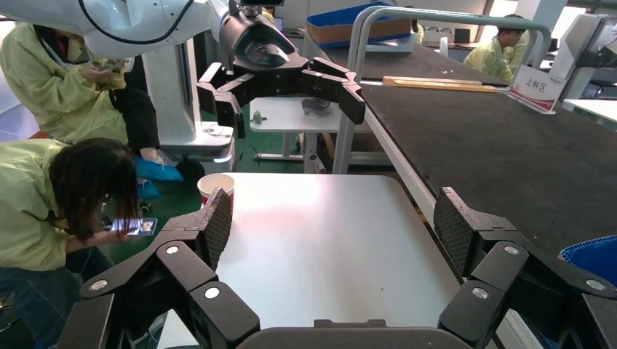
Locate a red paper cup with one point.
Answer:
(216, 185)

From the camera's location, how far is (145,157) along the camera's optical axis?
6.840ft

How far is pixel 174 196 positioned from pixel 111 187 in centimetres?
149.8

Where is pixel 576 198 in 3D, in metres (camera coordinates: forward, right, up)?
(0.597, 0.506, -0.038)

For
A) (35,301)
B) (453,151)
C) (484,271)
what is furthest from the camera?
(35,301)

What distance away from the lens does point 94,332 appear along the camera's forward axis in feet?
0.24

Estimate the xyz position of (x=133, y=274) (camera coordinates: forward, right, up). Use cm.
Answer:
(9.2, -5.2, -2.8)

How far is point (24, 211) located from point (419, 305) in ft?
4.10

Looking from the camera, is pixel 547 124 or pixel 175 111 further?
pixel 175 111

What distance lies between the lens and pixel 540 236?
1.598ft

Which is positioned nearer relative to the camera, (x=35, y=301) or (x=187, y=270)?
(x=187, y=270)

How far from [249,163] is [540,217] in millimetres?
2773

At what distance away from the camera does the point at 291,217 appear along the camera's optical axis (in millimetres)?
885

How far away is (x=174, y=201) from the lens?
8.363 ft

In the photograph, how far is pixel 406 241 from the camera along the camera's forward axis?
81.8cm

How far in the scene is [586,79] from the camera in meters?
4.22

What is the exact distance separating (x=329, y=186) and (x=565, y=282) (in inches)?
36.89

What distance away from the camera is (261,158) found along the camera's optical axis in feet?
10.30
